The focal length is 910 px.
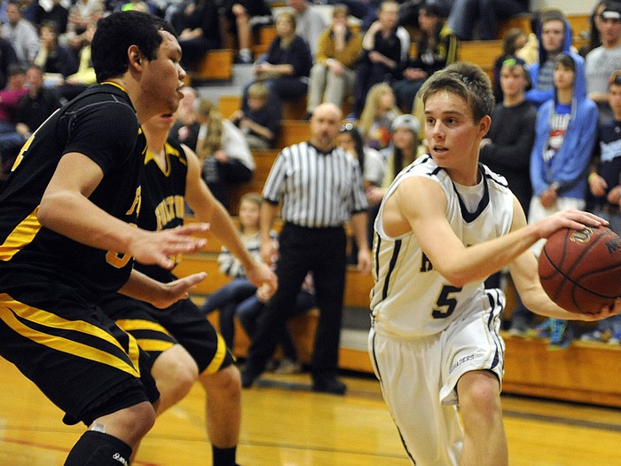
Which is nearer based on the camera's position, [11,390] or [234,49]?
[11,390]

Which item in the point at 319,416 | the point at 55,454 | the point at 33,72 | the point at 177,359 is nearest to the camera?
the point at 177,359

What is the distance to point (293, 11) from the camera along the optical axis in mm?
11428

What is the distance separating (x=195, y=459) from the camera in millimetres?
5191

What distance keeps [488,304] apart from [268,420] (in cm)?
290

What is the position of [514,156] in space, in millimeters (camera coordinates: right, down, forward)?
(1563, -586, 6964)

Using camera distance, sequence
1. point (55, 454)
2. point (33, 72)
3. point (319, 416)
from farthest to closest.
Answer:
point (33, 72)
point (319, 416)
point (55, 454)

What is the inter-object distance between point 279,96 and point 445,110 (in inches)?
293

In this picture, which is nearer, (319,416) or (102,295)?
(102,295)

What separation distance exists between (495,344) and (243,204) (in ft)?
15.9

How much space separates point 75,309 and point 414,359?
1.41 m

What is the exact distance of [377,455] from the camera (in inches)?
213

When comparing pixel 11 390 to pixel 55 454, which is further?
pixel 11 390

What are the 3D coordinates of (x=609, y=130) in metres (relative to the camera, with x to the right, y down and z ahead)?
(2.23, -0.76, 6.78)

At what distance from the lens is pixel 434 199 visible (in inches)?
129

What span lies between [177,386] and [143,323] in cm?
33

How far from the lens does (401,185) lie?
11.1ft

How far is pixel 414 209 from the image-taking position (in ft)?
10.7

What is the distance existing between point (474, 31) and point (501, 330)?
4.19m

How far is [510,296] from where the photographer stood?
743 cm

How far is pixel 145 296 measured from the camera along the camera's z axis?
11.1 ft

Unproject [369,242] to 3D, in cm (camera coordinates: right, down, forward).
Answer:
(54, 9, 827)

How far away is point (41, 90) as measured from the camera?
11.3 meters
